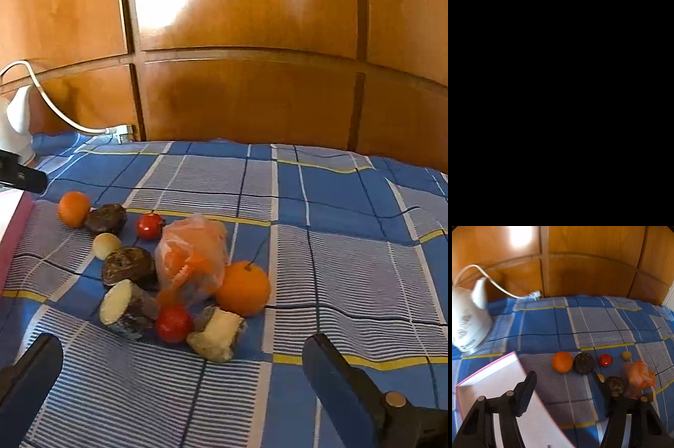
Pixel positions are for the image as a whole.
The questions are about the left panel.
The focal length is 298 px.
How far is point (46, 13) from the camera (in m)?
0.389
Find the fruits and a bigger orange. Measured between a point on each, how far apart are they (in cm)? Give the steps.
Fruits: pixel (169, 277), depth ≈ 21.6 cm
Bigger orange: pixel (244, 289), depth ≈ 20.5 cm
Difference in the image plane ≈ 5.3 cm
Depth difference = 21.6 - 20.5 = 1.1 cm
Total distance = √(difference in the image plane² + depth difference²) = √(5.3² + 1.1²) = 5.4 cm
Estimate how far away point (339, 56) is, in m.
0.356
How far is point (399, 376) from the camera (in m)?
0.154
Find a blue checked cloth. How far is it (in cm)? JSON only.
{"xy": [357, 249], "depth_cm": 26.2}
